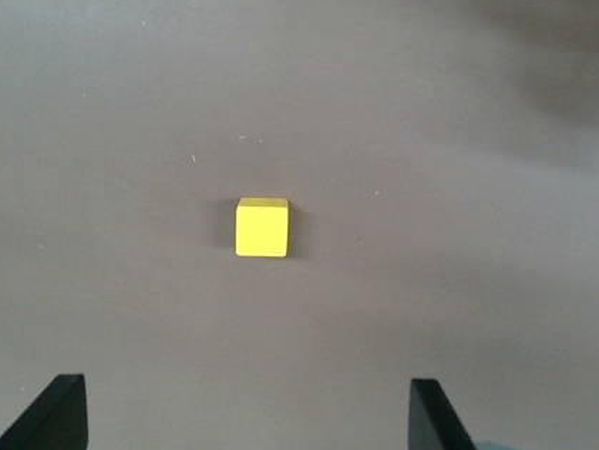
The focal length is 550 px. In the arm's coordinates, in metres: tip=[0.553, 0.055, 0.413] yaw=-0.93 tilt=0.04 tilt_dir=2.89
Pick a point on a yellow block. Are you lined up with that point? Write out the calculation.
Yellow block: at (262, 218)
Spot straight below the gripper: (286, 193)
Offset right in the image ~ -0.023 m
Offset up in the image ~ -0.017 m
Image right, in the arm's axes = (cos(yaw), sin(yaw)) = (cos(-0.93), sin(-0.93)) = (0.598, -0.802)
Image up, in the arm's axes = (-sin(yaw), cos(yaw)) = (0.802, 0.598)
Move = offset right * image right + offset up * image up = -0.023 * (0.598, -0.802) + (-0.017) * (0.802, 0.598) = (-0.027, 0.008) m
Goal = tip + move = (0.553, 0.055) + (-0.027, 0.008) = (0.526, 0.063) m
Length of the move = sqrt((-0.027)**2 + 0.008**2) = 0.028 m
Lined up (within 0.02 m)? 0.028 >= 0.02, so no
